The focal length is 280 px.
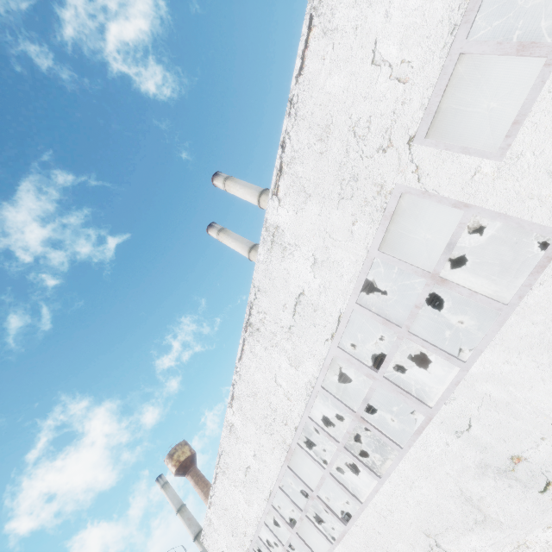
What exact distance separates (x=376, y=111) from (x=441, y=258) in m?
2.84

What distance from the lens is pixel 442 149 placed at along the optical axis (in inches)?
176

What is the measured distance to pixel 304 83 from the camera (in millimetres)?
5590

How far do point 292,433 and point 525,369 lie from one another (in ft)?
20.7

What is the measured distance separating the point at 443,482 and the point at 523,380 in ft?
9.78

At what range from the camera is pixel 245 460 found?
10664 millimetres

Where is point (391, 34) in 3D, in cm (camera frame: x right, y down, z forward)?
(188, -393, 450)

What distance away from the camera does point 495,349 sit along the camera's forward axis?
4.66 metres

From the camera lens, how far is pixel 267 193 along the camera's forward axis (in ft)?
103

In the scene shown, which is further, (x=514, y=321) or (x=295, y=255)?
(x=295, y=255)

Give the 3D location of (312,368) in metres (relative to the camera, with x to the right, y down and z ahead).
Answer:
(0.98, 2.47, 7.34)

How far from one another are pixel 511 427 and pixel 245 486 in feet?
33.3

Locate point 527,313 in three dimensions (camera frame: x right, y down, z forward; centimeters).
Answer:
(390, 58, 428)

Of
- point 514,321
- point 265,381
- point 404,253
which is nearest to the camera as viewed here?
point 514,321

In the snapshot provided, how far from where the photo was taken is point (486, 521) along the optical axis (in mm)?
5465

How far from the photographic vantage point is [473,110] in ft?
51.9

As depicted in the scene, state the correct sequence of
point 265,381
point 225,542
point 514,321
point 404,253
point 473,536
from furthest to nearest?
point 404,253 → point 225,542 → point 265,381 → point 473,536 → point 514,321

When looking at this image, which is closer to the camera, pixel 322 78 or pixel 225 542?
pixel 322 78

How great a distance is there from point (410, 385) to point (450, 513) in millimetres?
13977

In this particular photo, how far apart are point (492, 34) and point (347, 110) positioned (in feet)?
32.6

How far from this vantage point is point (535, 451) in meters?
4.66

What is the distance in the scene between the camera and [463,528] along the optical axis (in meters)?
5.79
